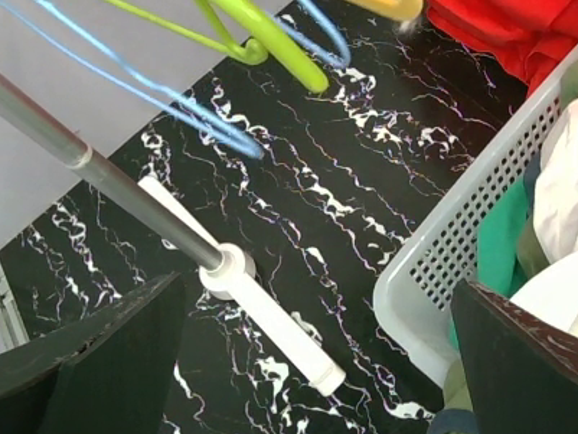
* **camera range gap point (374, 111) over point (16, 121):** 28.3 cm
* **measured depth of point (88, 7):** 65.5 cm
* **depth at point (378, 163):** 63.0 cm
* **point (137, 348) camera depth:** 11.4 cm
* **point (188, 335) range from camera:** 63.4 cm
* **measured depth of point (414, 235):** 46.2 cm
* **real distance point (414, 235) to point (16, 121):** 30.5 cm
* **point-to-point distance point (137, 348)–point (374, 111):** 58.3 cm
